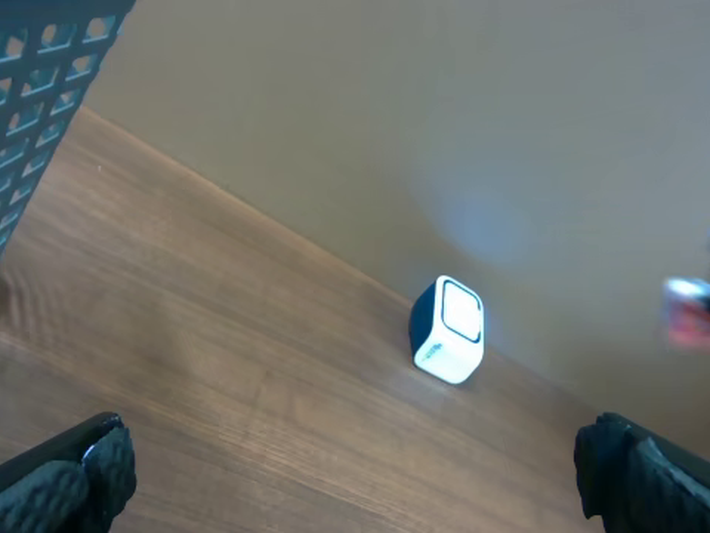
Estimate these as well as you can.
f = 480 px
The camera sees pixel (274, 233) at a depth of 0.665 m.
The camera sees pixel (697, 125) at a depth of 0.599 m.
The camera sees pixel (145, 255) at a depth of 0.487 m.
